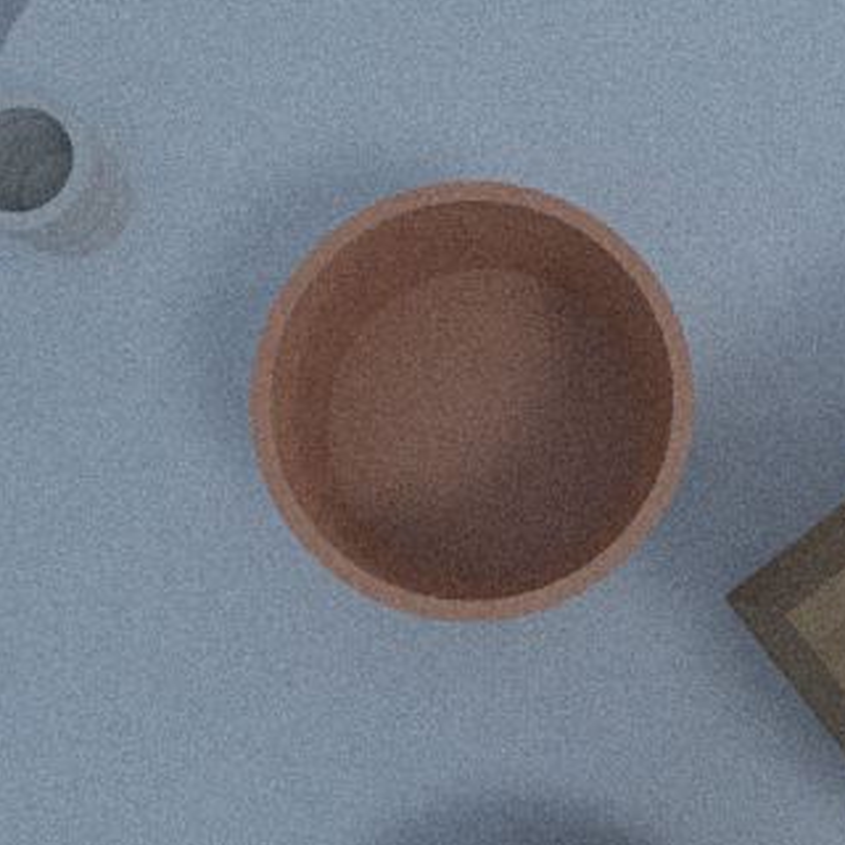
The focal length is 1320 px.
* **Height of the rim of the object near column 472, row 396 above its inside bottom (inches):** 2.2 inches
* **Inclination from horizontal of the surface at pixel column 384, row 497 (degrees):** 0 deg
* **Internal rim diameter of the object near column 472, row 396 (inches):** 3.1 inches
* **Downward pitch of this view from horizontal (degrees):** 82 deg
